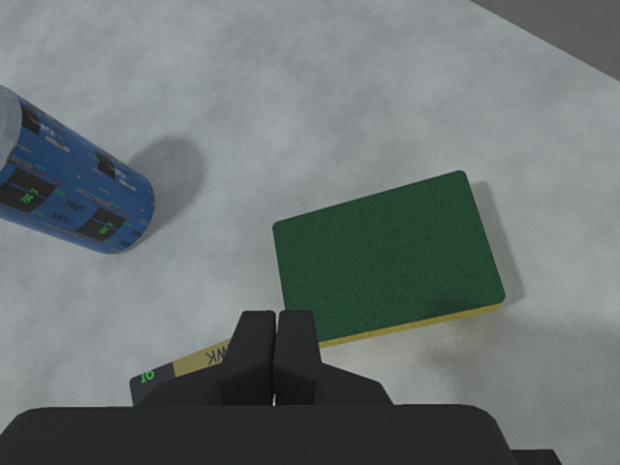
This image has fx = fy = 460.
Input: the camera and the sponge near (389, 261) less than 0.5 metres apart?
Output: yes
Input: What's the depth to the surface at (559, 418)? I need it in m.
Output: 0.228
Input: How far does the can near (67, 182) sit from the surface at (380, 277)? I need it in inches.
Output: 7.2
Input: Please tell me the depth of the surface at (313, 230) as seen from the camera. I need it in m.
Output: 0.257
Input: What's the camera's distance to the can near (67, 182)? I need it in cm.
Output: 26.0
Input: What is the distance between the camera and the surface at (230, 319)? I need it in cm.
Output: 29.5
